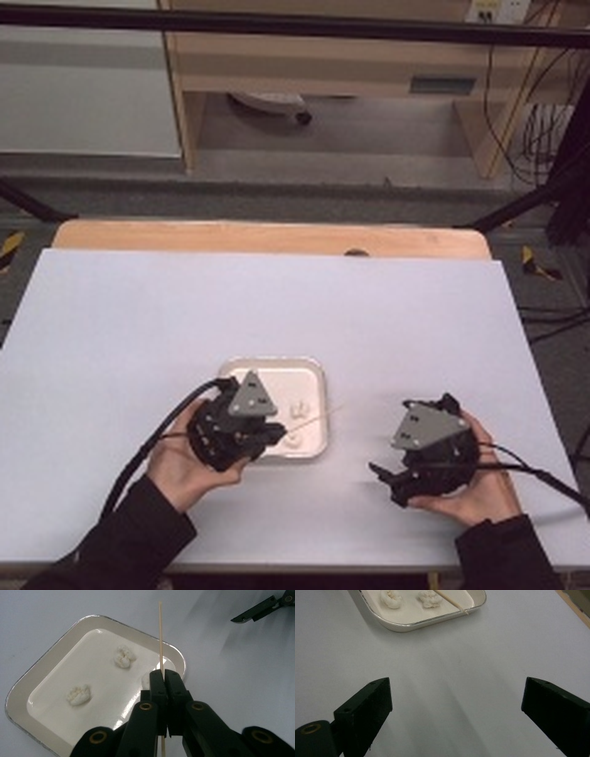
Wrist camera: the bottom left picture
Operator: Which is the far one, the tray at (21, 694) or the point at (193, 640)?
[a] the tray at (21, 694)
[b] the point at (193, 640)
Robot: [b]
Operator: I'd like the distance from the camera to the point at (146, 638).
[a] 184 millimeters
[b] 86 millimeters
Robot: [a]
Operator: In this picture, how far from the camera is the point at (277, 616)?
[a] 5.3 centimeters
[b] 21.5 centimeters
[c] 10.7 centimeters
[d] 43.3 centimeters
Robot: [b]
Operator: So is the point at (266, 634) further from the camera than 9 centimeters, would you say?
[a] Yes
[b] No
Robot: [a]
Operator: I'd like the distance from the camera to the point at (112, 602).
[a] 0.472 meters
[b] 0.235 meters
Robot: [b]
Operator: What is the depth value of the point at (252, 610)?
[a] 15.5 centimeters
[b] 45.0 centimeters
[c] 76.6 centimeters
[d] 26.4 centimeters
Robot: [a]
